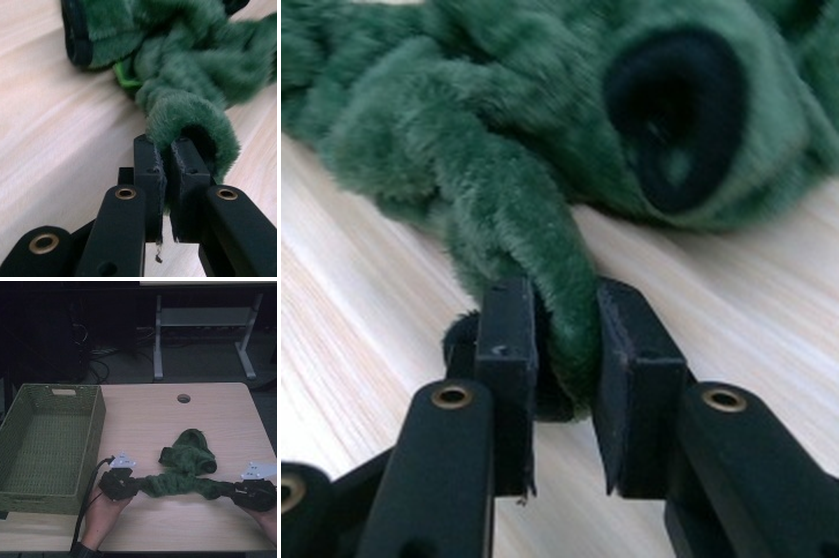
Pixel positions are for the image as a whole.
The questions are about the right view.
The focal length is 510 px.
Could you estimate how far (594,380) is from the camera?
0.097 m

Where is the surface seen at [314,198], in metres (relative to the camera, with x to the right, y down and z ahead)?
(-0.099, -0.032, 0.194)

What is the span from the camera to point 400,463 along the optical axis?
5.7 cm

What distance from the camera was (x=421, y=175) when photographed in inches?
5.26

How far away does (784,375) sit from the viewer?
15.6 cm

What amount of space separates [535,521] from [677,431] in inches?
2.98

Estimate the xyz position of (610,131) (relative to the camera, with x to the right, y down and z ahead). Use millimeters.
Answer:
(15, -44, 154)

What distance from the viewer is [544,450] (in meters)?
0.143

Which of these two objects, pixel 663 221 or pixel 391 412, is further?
pixel 663 221

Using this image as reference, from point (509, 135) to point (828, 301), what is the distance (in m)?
0.113

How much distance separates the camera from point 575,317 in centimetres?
9.7

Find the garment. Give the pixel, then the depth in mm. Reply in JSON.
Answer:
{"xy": [502, 152], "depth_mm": 125}

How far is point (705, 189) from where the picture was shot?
132 millimetres

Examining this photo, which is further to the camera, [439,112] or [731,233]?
[731,233]

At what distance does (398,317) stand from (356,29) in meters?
0.098

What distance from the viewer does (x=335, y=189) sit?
0.196 meters

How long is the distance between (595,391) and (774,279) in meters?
0.102

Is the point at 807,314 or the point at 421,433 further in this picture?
the point at 807,314
